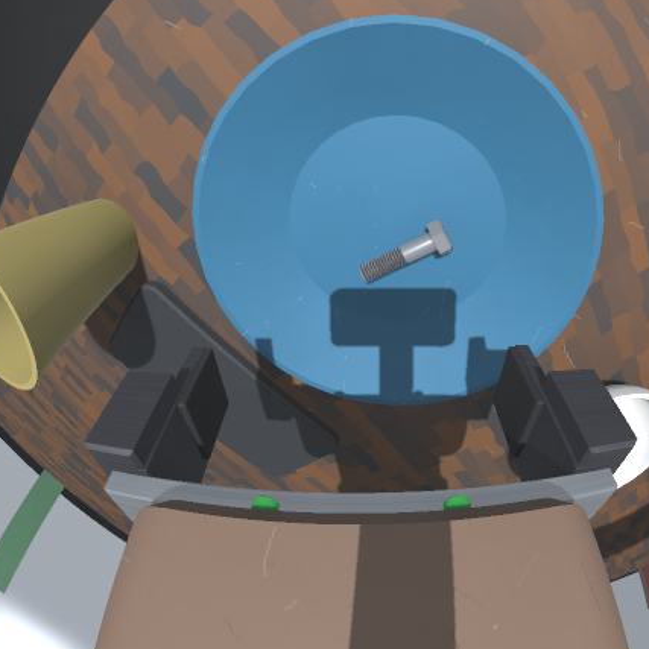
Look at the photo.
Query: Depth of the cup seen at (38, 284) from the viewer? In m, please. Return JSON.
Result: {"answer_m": 0.107}
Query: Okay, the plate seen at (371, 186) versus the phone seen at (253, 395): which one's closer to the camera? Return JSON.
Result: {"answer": "plate"}
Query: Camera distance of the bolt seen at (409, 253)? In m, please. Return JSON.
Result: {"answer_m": 0.137}
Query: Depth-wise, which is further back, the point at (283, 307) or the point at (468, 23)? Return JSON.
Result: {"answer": "point at (283, 307)"}
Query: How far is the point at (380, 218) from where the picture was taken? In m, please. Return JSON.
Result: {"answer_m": 0.142}
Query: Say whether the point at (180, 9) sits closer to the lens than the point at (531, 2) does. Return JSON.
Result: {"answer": false}
